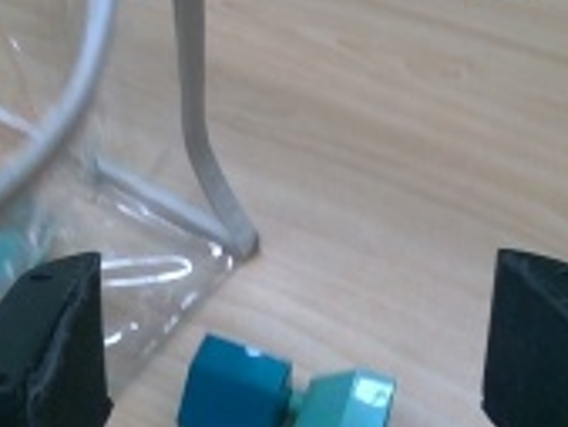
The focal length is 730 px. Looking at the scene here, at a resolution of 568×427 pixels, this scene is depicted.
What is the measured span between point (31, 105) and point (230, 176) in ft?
0.384

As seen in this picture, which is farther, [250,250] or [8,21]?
[8,21]

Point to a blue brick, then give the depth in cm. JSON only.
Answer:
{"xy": [236, 401], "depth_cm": 23.5}

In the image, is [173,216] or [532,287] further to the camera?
[173,216]

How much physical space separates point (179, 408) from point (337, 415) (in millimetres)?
54

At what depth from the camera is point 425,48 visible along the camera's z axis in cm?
39.0

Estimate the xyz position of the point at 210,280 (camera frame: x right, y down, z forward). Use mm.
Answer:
(-31, 28, 298)

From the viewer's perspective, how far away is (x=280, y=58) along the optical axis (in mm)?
388

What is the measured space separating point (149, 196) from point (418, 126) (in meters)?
0.131

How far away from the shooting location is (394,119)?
0.356 meters

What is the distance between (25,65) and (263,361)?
0.241 metres

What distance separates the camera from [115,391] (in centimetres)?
26.6

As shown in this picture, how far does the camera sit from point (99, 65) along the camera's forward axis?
0.115 m

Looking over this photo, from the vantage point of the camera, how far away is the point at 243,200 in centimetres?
32.6

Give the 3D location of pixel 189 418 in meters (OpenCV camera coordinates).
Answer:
(-0.032, 0.069, 0.240)

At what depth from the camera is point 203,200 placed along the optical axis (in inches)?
12.87

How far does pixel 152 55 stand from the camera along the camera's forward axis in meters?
0.393

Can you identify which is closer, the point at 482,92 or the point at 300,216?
the point at 300,216
